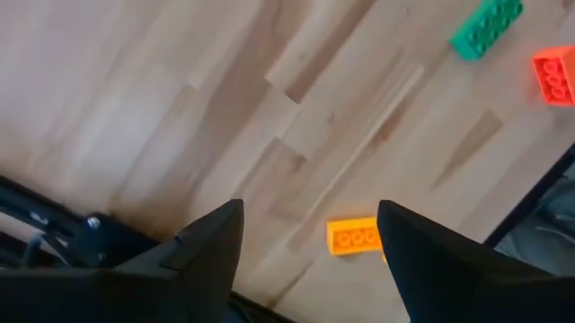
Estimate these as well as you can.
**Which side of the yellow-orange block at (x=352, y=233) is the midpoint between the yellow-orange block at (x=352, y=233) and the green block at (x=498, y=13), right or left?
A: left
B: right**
B

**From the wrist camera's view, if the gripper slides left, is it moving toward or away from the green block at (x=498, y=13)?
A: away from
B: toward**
A

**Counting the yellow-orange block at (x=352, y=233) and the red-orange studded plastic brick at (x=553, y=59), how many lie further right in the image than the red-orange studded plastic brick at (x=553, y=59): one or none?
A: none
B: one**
A

